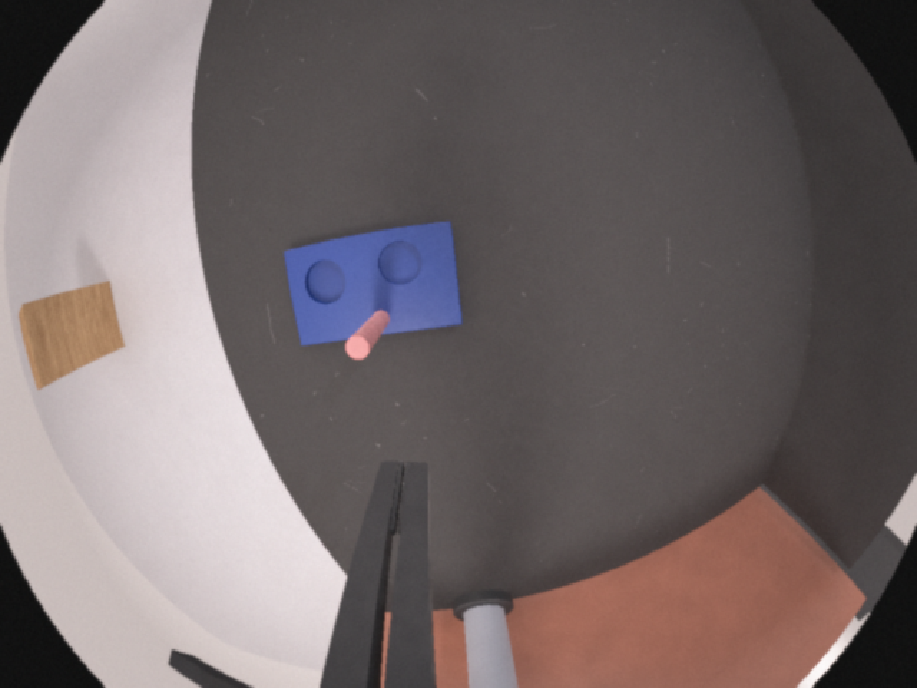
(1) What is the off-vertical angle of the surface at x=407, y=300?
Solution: 90°
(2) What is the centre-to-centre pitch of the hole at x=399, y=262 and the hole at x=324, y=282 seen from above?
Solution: 54 mm
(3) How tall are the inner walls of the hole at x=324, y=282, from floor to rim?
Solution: 7 mm
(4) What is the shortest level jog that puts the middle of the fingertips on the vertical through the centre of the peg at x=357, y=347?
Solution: 35 mm
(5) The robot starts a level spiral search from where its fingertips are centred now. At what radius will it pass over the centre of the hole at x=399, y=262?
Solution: 61 mm
